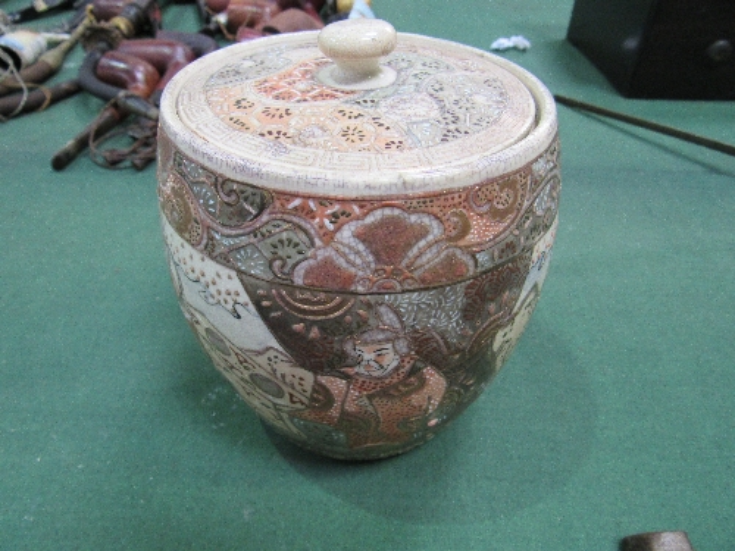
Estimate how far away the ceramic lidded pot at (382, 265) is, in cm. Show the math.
Edge pixels: (358, 19), (358, 460)
True size ≈ 15.2 cm
Size in pixels = 460 − 19 = 441 px
Focal length ≈ 720 px
Depth = focal length × true size / size in pixels = 720 × 15.2 / 441 = 24.8 cm
